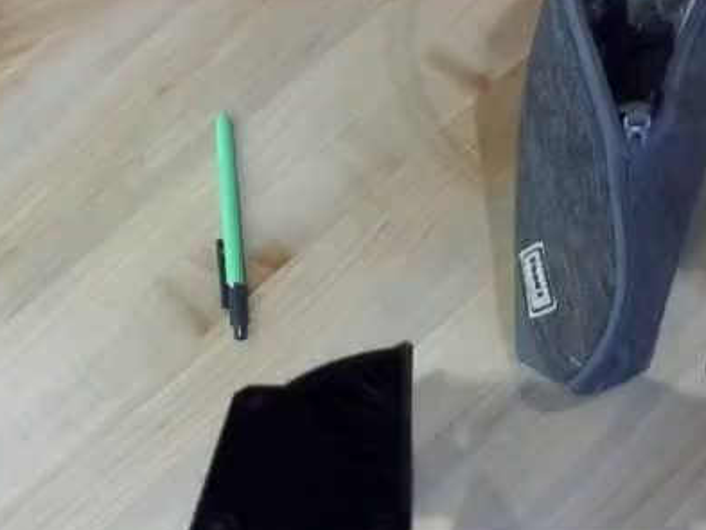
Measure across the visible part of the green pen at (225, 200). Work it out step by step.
Real span ≈ 14.4 cm
Edges: (219, 114), (237, 337)
Span in pixels = √((237 - 219)² + (337 - 114)²) = 224 px
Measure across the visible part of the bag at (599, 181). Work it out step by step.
Real span ≈ 9.9 cm
Edges: (516, 171), (698, 193)
Span in pixels = √((698 - 516)² + (193 - 171)²) = 183 px
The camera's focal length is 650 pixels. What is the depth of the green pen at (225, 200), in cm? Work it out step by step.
Distance = focal length · real span / span in pixels = 650 · 14.4 / 224 = 41.8 cm
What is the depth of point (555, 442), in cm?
36.8
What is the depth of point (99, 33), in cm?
43.9
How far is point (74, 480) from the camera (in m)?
0.383
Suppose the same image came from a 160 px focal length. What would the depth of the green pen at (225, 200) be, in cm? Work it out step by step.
Distance = focal length · real span / span in pixels = 160 · 14.4 / 224 = 10.3 cm
